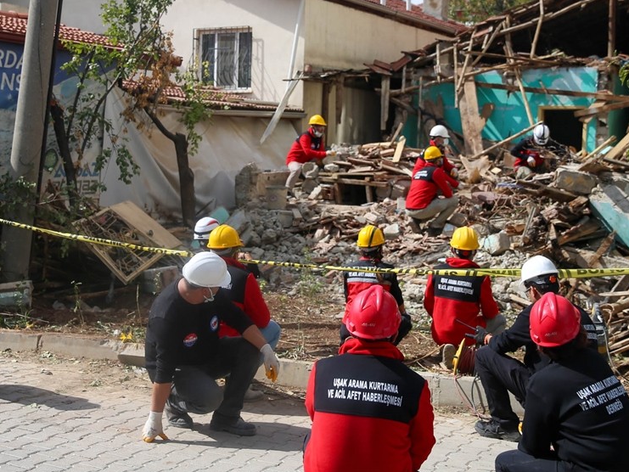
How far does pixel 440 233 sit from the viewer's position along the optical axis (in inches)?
505

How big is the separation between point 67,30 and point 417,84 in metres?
9.07

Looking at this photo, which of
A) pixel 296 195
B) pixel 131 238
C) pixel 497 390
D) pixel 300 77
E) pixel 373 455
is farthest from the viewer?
pixel 300 77

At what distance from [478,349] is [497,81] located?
44.8ft

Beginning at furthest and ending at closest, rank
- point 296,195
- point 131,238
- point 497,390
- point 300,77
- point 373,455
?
point 300,77 > point 296,195 > point 131,238 > point 497,390 > point 373,455

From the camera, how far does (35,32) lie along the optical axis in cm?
989

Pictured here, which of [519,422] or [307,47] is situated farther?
[307,47]

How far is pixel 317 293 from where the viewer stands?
11.4 metres

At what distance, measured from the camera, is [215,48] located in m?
21.0

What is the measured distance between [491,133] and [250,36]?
20.0ft

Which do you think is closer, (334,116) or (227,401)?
(227,401)

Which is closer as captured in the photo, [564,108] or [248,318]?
[248,318]

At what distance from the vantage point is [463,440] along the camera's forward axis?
6594 mm

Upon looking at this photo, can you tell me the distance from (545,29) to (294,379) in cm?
1517

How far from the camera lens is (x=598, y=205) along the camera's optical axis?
36.2ft

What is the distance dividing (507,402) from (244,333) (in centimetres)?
208

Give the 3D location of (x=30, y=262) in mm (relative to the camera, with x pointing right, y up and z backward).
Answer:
(-3562, -335, -10762)

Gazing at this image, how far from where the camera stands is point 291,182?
52.9ft

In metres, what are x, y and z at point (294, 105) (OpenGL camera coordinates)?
(-0.45, 3.00, -19.68)

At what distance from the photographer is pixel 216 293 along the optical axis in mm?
6474

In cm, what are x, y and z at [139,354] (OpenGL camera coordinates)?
(-164, -111, -806)

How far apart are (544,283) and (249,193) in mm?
10078

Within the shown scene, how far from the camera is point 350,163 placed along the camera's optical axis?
16.5m
